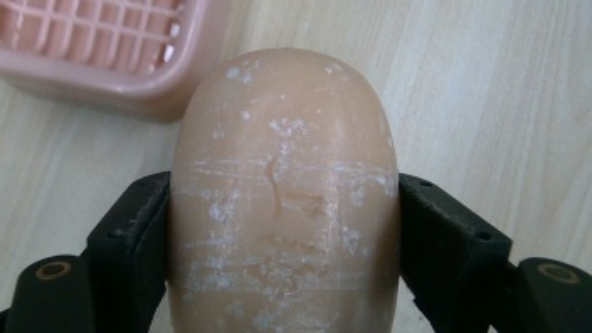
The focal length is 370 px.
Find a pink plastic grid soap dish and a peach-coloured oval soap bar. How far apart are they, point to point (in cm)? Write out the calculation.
Pink plastic grid soap dish: at (105, 37), depth ≈ 11.2 cm
Peach-coloured oval soap bar: at (283, 261), depth ≈ 7.2 cm
Offset in the image plane ≈ 7.8 cm
Depth offset = 11.2 - 7.2 = 4.0 cm
Total distance = √(offset in the image plane² + depth offset²) = √(7.8² + 4.0²) = 8.8 cm
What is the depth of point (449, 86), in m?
0.148
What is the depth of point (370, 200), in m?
0.077
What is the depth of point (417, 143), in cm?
14.7
